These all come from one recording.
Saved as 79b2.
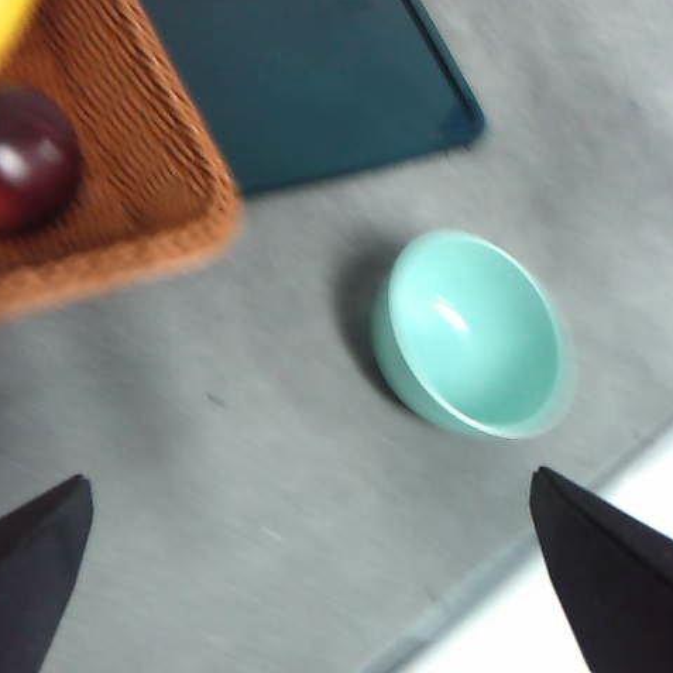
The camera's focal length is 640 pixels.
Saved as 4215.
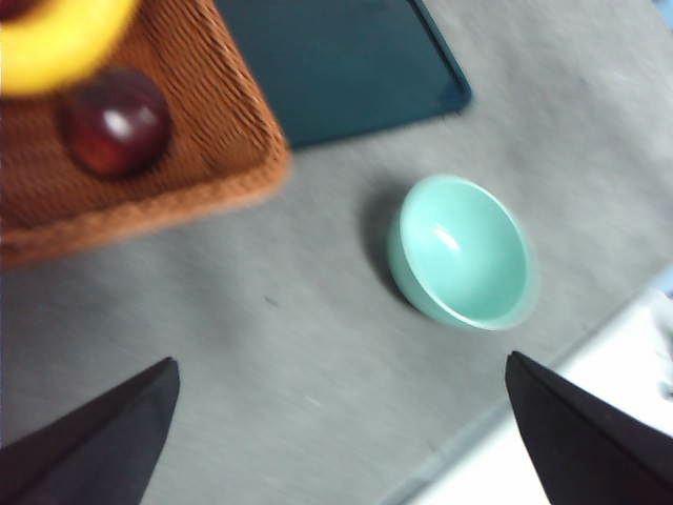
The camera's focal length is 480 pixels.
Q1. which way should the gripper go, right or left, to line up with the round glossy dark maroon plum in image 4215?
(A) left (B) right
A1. A

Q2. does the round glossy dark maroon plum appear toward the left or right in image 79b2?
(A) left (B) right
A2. A

